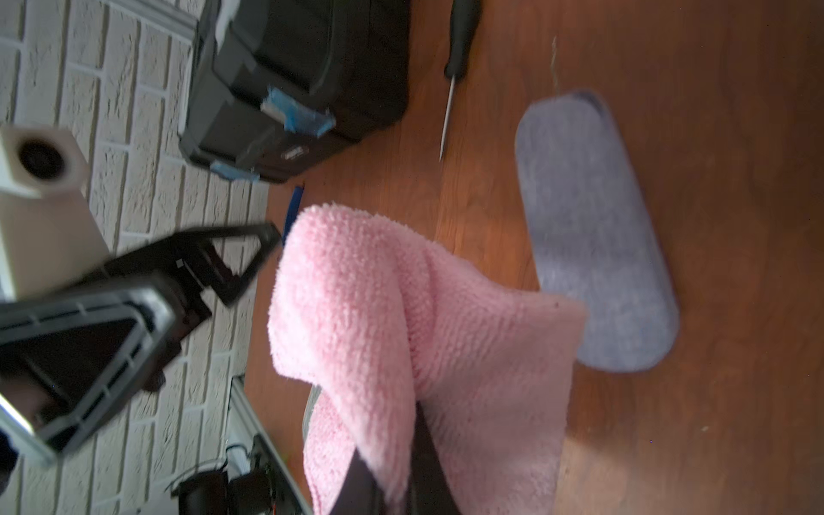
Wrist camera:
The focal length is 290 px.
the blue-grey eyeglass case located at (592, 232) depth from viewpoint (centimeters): 16.6
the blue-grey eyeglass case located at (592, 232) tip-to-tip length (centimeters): 16.5
